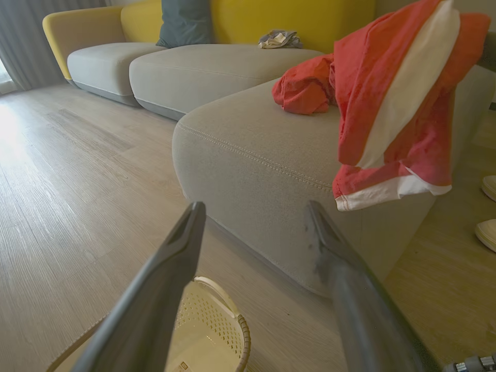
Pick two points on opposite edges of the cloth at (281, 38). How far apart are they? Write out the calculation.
Real span ≈ 19.4 cm
Edges: (259, 39), (299, 38)
Apparent span = √((299 − 259)² + (39 − 38)²) = 40 px
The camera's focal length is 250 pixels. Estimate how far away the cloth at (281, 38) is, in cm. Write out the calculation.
Distance from the camera = focal length × real span ÷ apparent span = 250 × 19.4 ÷ 40 = 121.2 cm
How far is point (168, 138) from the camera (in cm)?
132.6
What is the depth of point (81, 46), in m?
2.16
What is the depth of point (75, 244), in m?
0.77
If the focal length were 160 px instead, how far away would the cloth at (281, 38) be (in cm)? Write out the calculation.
Distance from the camera = focal length × real span ÷ apparent span = 160 × 19.4 ÷ 40 = 77.6 cm
